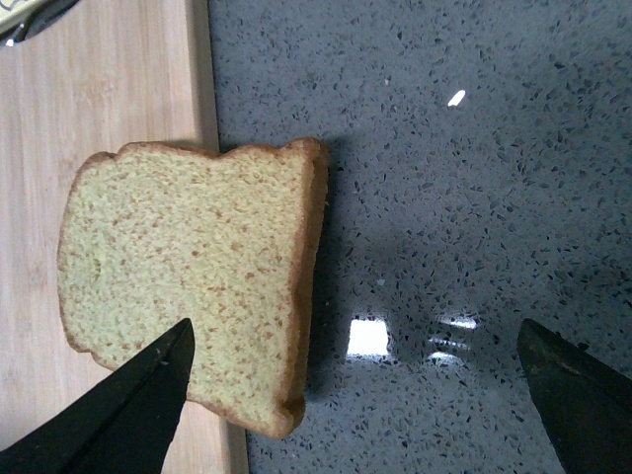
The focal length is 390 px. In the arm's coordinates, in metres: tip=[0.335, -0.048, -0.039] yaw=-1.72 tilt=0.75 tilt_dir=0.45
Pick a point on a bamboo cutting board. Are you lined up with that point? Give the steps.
Bamboo cutting board: at (117, 74)
Where the gripper would land if lowered vertically: (406, 310)
Gap right in the picture ≈ -0.148 m
Gap up in the picture ≈ 0.117 m
Picture right, in the arm's axes = (cos(yaw), sin(yaw)) = (cos(-1.72), sin(-1.72)) = (-0.149, -0.989)
Picture up, in the arm's axes = (-sin(yaw), cos(yaw)) = (0.989, -0.149)
Move = gap right × picture right + gap up × picture up = -0.148 × (-0.149, -0.989) + 0.117 × (0.989, -0.149) = (0.138, 0.129) m
Goal = tip + move = (0.335, -0.048) + (0.138, 0.129) = (0.473, 0.081) m
Distance to move = √(0.138² + 0.129²) = 0.189 m
Lined up (within 0.02 m)? 0.189 ≥ 0.02, so no
